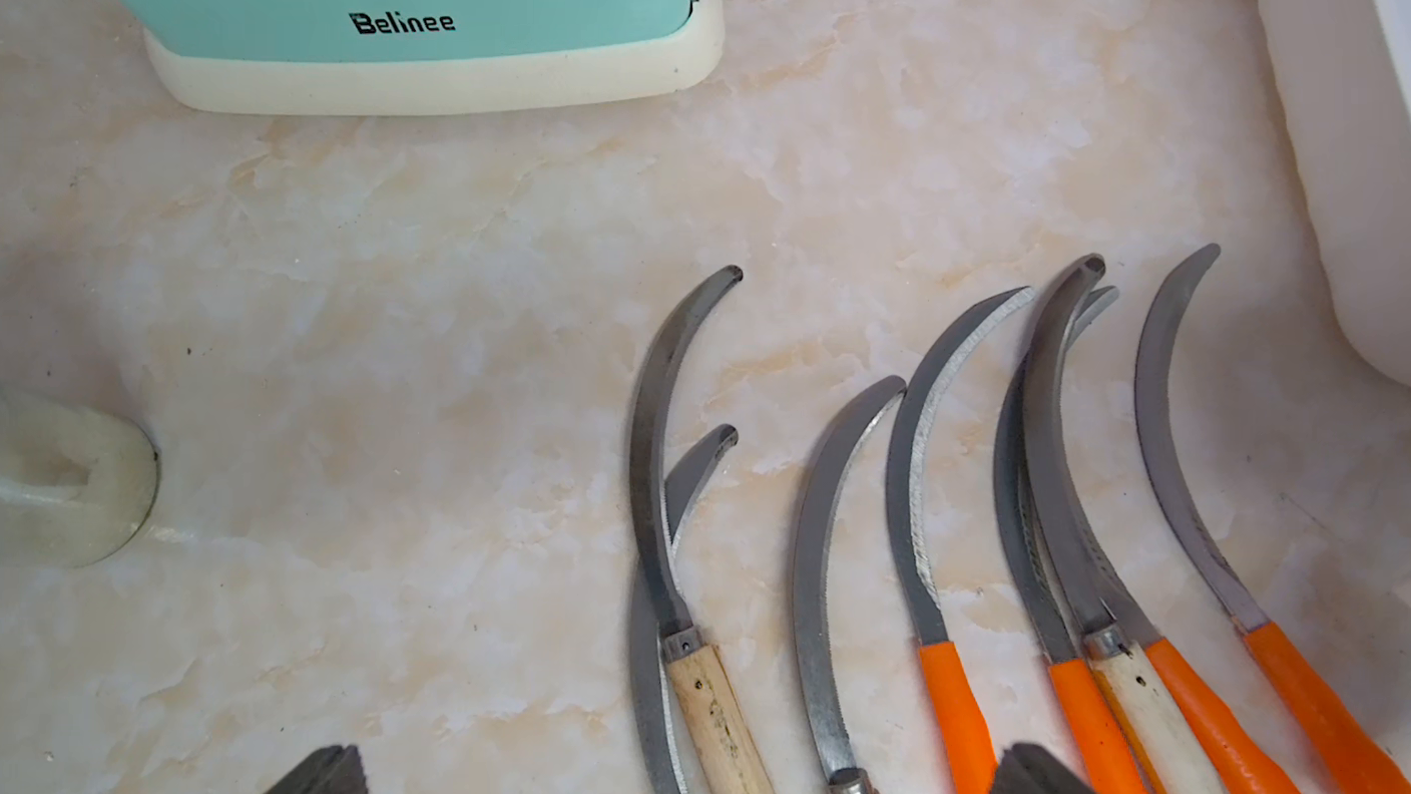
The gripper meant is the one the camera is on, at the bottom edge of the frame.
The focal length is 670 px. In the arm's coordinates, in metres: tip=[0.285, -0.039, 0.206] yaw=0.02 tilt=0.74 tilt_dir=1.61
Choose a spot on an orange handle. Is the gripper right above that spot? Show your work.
Orange handle: pixel (1379, 781)
Where the gripper would land: (678, 673)
Offset right in the image ≈ 0.275 m
Offset up in the image ≈ -0.041 m
Image right, in the arm's axes = (cos(yaw), sin(yaw)) = (cos(0.02), sin(0.02)) = (1.000, 0.020)
Image up, in the arm's axes = (-sin(yaw), cos(yaw)) = (-0.020, 1.000)
Move = offset right × image right + offset up × image up = 0.275 × (1.000, 0.020) + (-0.041) × (-0.020, 1.000) = (0.276, -0.036) m
Goal = tip + move = (0.285, -0.039) + (0.276, -0.036) = (0.561, -0.075) m
Distance to move = √(0.276² + (-0.036)²) = 0.278 m
Lined up (within 0.02 m)? 0.278 ≥ 0.02, so no
